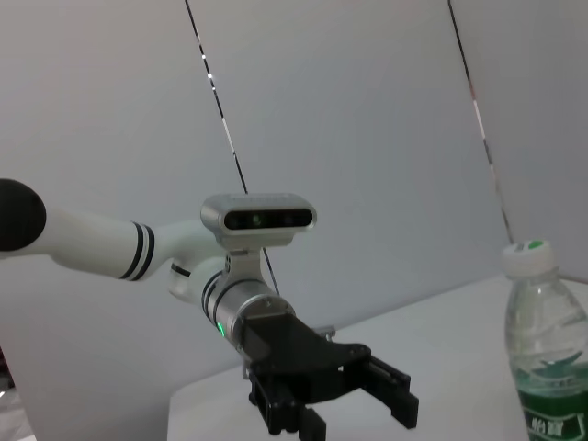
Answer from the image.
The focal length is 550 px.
If you measured straight from the point at (466, 56) to the bottle located at (542, 357) with a ruler, what would you get in m? No need to be exact. Format: JSON
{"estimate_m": 0.65}
Of the point at (273, 62) and the bottle located at (542, 357), which is a longer way from the camera? Format: JSON
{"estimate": "point at (273, 62)"}
Estimate, in the real 3D scene, the distance from the point at (574, 161) to the point at (130, 170). (in m) No need to be exact. Format: JSON
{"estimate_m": 0.62}
nearer the camera? the point at (322, 318) or the point at (540, 144)
Format: JSON
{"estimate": "point at (540, 144)"}
Identify whichever of the point at (466, 56) and the point at (574, 161) lies farther from the camera. Format: JSON
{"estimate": "point at (466, 56)"}
Tell me the distance between the camera and the point at (130, 170). (in m) No need to be exact. Format: JSON
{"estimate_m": 0.84}
The point at (182, 83) is less than 1.2 m from camera, true? Format: JSON
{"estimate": true}
